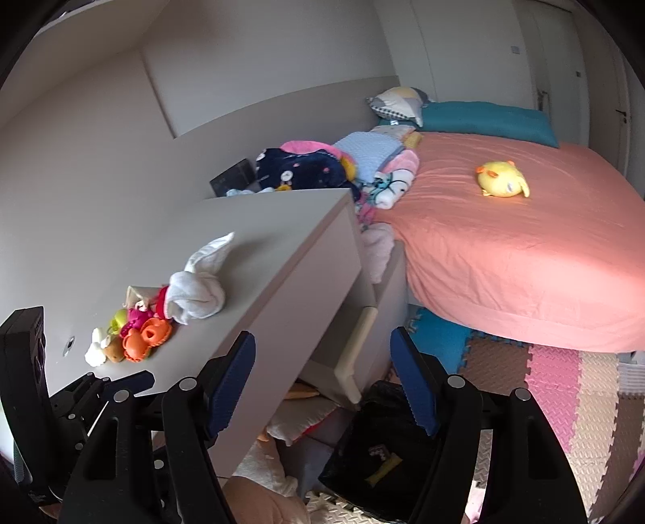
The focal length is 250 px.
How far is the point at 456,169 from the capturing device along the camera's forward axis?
3.171 feet

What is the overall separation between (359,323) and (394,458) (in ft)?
1.634

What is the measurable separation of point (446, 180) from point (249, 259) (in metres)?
0.920

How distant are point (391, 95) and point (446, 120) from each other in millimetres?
458

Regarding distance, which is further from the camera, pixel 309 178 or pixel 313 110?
pixel 313 110

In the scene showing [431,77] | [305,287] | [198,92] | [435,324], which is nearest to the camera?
[305,287]

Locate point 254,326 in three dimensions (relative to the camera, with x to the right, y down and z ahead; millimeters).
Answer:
(-80, 65, 280)

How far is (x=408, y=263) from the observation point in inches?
32.16

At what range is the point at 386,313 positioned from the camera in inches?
28.31

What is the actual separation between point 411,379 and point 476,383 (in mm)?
918

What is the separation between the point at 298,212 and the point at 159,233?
455 mm

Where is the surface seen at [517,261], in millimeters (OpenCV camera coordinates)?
(590, -29, 581)

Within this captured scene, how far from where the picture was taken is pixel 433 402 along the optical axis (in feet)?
0.222

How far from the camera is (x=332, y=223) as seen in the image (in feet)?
1.288

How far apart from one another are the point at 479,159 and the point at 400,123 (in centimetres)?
79.7

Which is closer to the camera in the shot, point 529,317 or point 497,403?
point 497,403

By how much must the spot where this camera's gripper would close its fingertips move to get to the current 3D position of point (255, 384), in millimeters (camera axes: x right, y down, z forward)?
(-89, 112, 164)

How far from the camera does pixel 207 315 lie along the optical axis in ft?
0.883

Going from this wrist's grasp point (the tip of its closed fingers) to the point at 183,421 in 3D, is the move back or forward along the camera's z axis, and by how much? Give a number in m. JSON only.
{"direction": "back", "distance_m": 0.073}

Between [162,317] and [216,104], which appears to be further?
[216,104]

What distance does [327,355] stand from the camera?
0.560 meters

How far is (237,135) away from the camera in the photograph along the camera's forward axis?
0.734m

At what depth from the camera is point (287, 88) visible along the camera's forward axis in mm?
866

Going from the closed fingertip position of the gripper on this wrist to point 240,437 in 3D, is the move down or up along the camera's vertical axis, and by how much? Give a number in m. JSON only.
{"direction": "down", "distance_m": 0.198}

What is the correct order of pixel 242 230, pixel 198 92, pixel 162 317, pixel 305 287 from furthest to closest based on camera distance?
pixel 198 92, pixel 242 230, pixel 305 287, pixel 162 317

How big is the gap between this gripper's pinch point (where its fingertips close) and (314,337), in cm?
28.6

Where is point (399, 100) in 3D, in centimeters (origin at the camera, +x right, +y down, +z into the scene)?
(56.5, -124.7, 143.5)
